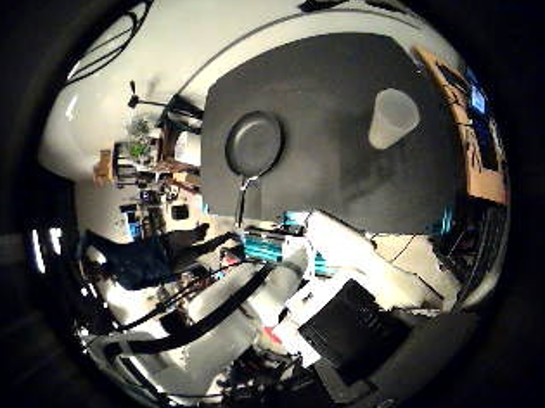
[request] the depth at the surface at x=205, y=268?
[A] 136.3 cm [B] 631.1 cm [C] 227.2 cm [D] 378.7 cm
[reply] [C] 227.2 cm
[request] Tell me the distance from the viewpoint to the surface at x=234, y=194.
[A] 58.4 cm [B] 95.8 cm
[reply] [A] 58.4 cm
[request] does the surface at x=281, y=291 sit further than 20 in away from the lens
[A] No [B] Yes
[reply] [A] No
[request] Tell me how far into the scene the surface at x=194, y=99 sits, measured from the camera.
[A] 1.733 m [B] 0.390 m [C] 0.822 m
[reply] [C] 0.822 m
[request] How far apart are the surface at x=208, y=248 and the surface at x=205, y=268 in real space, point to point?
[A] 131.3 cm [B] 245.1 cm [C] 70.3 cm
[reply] [A] 131.3 cm
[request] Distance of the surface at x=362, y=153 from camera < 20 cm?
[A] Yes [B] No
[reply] [B] No
